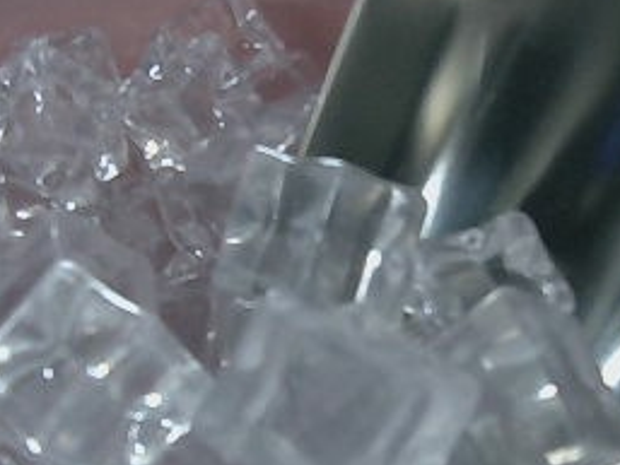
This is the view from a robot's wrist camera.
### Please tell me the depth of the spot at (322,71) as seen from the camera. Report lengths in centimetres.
Approximately 24.2 centimetres

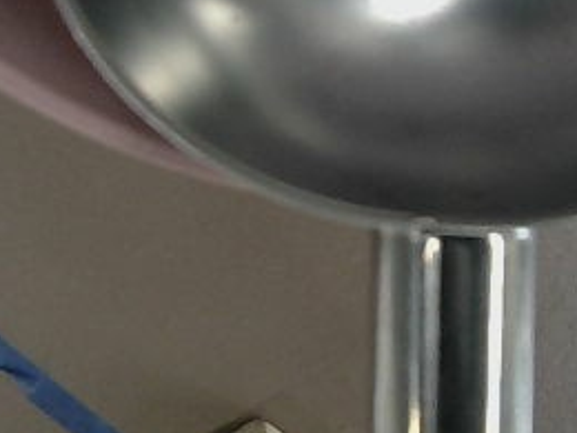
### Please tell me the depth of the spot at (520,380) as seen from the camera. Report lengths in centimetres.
Approximately 10.9 centimetres

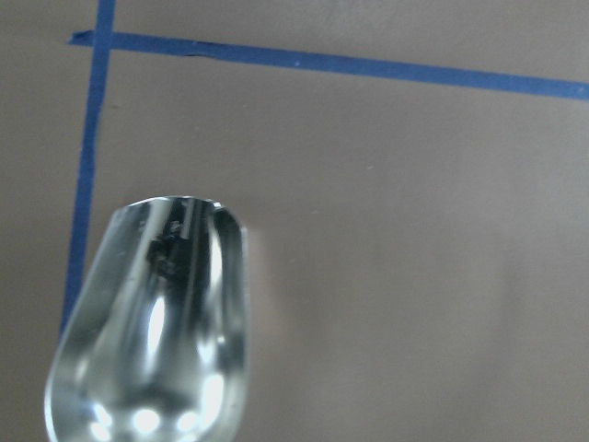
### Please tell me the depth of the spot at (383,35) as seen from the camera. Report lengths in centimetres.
Approximately 25.1 centimetres

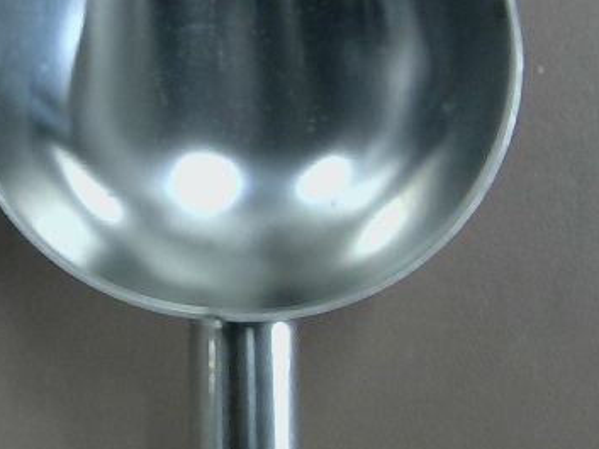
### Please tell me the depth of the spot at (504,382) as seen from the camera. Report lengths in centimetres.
Approximately 18.9 centimetres

